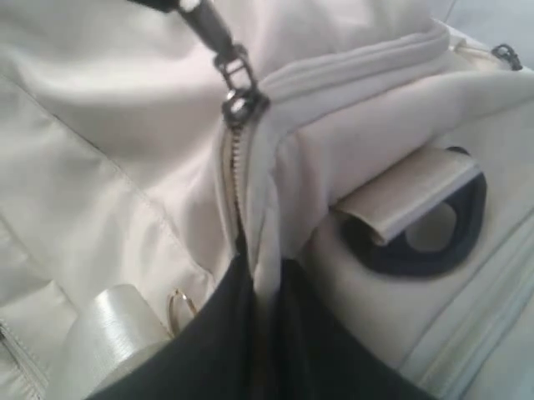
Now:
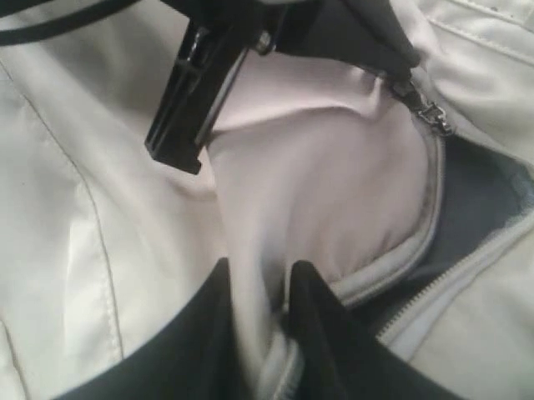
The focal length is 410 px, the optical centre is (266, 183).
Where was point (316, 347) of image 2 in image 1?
on the gripper
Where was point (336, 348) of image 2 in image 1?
on the gripper
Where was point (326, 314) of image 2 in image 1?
on the gripper
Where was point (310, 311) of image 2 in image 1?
on the gripper
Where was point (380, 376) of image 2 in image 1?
on the gripper
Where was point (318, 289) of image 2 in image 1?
on the gripper
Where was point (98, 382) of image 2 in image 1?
on the gripper
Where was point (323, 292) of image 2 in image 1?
on the gripper
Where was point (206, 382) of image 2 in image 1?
on the gripper
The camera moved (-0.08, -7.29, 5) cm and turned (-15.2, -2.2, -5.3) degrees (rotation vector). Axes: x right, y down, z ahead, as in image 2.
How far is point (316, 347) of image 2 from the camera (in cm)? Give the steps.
Same point in image 1: it moves with the camera, so can't triangulate
Estimated depth ≈ 7.8 cm
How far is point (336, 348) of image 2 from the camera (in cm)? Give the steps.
Same point in image 1: it moves with the camera, so can't triangulate
Estimated depth ≈ 7.5 cm
